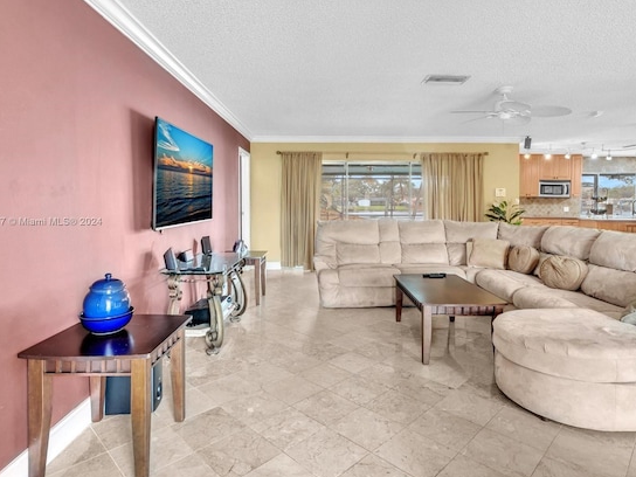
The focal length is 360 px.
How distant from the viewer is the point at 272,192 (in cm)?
654

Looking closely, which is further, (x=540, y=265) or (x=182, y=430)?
(x=540, y=265)

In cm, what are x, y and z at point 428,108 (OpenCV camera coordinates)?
(142, -168, 446)

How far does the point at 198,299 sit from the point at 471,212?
5.02m

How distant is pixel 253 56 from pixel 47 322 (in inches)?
92.3

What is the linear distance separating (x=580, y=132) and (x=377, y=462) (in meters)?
6.41

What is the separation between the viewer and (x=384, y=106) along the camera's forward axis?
441 centimetres

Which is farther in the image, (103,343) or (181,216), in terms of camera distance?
(181,216)

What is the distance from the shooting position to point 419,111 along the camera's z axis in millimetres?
4651

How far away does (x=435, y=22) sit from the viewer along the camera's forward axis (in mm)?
2295

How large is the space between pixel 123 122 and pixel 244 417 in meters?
2.02

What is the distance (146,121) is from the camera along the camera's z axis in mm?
2678

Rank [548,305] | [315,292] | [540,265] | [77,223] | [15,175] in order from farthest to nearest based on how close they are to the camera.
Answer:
1. [315,292]
2. [540,265]
3. [548,305]
4. [77,223]
5. [15,175]

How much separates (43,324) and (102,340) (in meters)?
0.29

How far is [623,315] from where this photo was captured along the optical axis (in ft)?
7.85

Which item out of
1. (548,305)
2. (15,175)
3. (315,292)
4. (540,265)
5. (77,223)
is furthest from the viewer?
(315,292)

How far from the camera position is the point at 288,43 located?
8.67ft

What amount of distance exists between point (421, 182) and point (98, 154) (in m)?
5.65

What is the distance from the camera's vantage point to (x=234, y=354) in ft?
9.67

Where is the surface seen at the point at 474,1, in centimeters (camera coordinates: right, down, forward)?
(94, -142, 205)

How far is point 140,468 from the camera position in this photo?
1.61 m

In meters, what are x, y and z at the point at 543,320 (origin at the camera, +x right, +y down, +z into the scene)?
(1.45, 0.53, 2.28)

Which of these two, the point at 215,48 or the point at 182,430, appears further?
the point at 215,48
